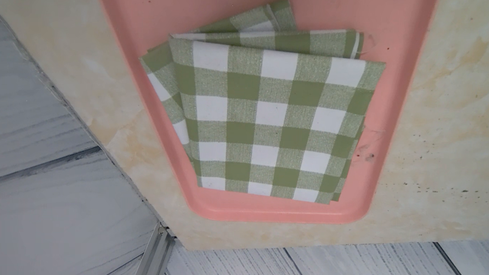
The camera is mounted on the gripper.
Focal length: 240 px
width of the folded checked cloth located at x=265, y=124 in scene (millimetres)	173
